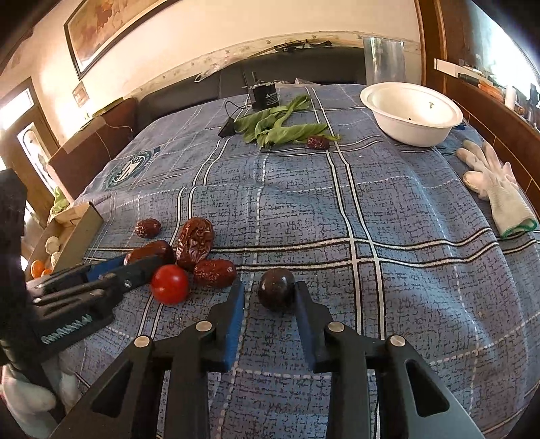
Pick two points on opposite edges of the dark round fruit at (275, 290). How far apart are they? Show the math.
True span ≈ 2.7 cm
Edge pixels: (272, 311), (280, 267)
Apparent span = √((280 − 272)² + (311 − 267)²) = 45 px
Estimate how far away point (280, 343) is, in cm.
10.8
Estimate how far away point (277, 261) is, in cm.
14.4
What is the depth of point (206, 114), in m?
0.442
